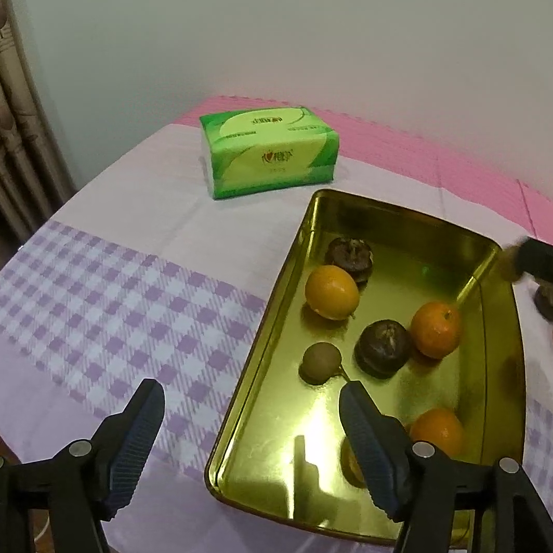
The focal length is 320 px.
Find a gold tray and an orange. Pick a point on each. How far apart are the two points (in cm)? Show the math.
Gold tray: at (273, 461), depth: about 18.5 cm
Orange: at (331, 292), depth: about 21.6 cm
Offset across the image: about 11.5 cm
Depth offset = 21.6 - 18.5 = 3.1 cm
Distance = sqrt(offset across the image^2 + depth offset^2) = sqrt(11.5^2 + 3.1^2) = 11.9 cm
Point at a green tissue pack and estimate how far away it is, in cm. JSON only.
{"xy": [267, 148], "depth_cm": 29.8}
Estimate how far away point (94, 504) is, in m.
0.058
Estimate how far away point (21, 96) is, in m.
0.672
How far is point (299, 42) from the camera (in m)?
0.401
